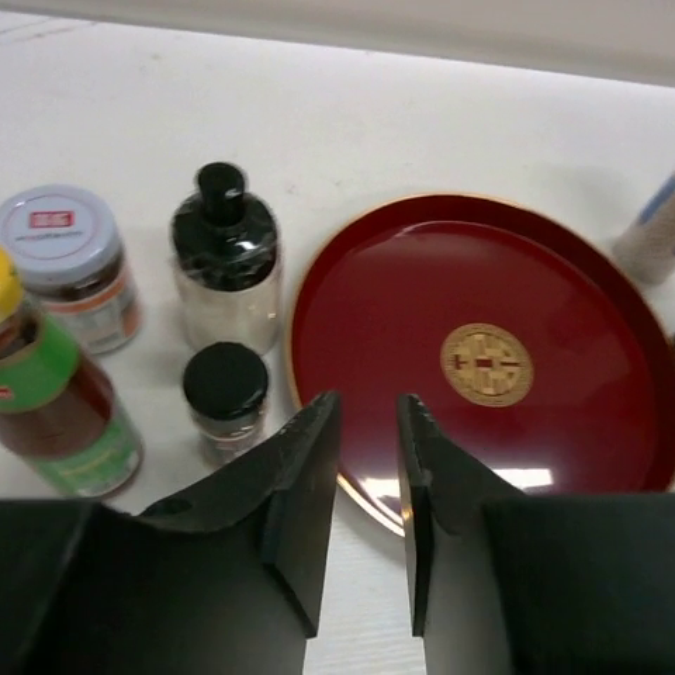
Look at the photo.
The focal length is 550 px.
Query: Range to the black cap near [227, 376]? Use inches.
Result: The camera is 10.2 in from the black cap near [227, 376].
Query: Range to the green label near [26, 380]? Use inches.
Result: The camera is 8.0 in from the green label near [26, 380].
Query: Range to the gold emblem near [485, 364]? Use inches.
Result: The camera is 16.3 in from the gold emblem near [485, 364].
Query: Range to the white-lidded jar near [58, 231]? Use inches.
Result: The camera is 11.5 in from the white-lidded jar near [58, 231].
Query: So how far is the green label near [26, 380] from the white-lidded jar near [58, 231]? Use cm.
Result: ~12.4 cm
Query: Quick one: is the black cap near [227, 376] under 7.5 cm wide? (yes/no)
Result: Yes
